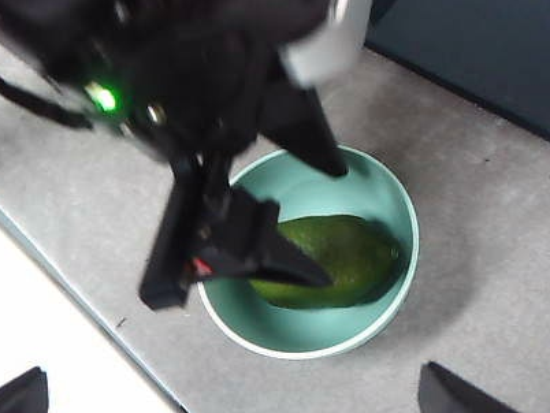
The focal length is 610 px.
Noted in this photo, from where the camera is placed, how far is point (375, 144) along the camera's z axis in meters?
0.396

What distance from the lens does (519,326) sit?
0.327 metres

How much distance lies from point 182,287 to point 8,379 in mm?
243

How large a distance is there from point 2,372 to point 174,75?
305 millimetres

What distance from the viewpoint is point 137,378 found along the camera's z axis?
380mm

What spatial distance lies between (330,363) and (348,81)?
0.617 ft

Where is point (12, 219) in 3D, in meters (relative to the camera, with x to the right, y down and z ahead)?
(-0.204, 0.010, 0.468)

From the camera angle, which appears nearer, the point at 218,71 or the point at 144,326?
the point at 218,71

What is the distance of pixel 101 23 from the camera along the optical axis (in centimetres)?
18.4

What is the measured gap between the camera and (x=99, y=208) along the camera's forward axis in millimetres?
445

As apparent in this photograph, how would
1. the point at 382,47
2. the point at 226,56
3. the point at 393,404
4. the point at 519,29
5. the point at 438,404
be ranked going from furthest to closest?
1. the point at 382,47
2. the point at 519,29
3. the point at 393,404
4. the point at 226,56
5. the point at 438,404

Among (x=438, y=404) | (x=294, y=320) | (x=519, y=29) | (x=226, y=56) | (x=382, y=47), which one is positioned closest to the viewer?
(x=438, y=404)

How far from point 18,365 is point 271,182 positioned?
0.718 ft

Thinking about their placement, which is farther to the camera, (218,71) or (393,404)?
(393,404)

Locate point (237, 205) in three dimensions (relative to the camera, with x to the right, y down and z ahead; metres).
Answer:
(-0.016, 0.000, 0.264)

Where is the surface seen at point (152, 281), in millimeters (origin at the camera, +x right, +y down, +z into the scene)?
(-47, 29, 233)

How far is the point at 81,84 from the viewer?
0.647ft

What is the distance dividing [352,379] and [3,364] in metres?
0.243

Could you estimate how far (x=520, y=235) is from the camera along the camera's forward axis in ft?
1.134

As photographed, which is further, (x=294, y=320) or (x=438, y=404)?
(x=294, y=320)

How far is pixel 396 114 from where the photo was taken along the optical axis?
0.400 m

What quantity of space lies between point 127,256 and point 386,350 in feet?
0.613

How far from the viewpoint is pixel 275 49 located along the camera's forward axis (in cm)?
19.9
